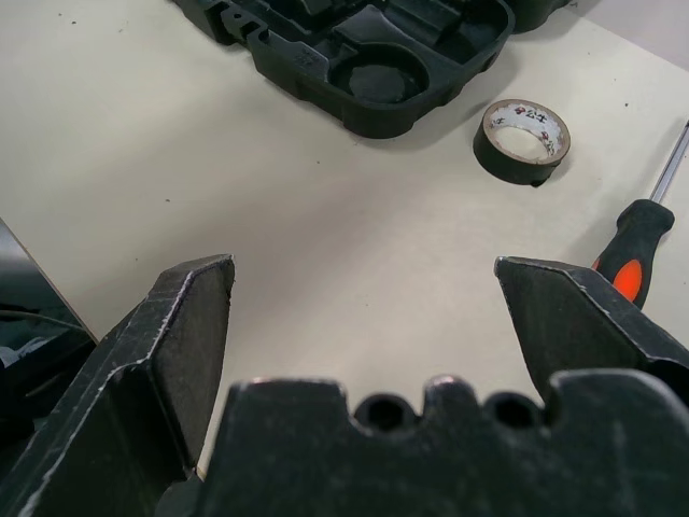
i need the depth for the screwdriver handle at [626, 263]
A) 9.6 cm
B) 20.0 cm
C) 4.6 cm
B
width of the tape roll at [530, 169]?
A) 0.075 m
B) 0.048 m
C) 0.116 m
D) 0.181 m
B
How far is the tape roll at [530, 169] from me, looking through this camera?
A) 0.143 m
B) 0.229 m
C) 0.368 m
B
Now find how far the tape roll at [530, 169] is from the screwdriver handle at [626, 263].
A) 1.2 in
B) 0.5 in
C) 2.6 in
C
